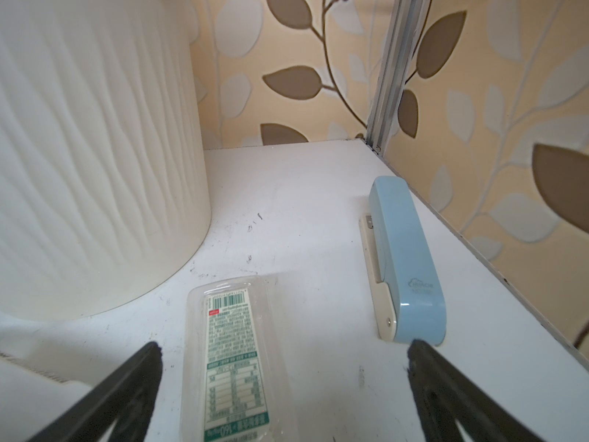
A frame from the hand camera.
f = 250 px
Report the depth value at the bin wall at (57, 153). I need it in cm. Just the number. 13.1
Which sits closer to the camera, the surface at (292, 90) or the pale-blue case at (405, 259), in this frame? pale-blue case at (405, 259)
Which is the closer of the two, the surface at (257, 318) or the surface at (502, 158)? surface at (257, 318)
